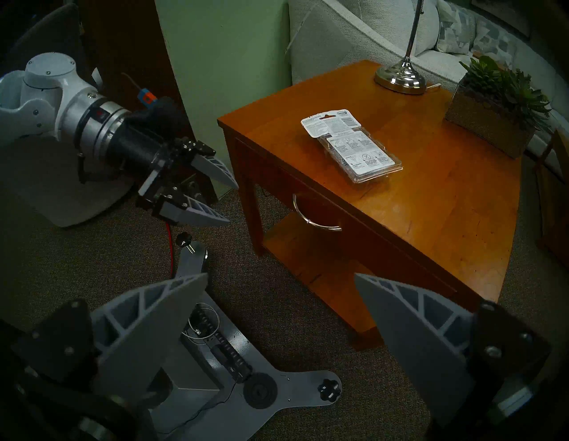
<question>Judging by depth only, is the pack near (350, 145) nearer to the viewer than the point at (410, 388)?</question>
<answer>Yes</answer>
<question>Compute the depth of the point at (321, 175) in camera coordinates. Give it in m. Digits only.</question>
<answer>0.335</answer>
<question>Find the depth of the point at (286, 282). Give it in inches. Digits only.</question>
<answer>33.7</answer>
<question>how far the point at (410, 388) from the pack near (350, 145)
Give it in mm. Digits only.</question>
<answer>819</answer>
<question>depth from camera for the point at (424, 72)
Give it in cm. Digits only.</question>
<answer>60.3</answer>
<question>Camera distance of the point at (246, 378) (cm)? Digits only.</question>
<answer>56.7</answer>
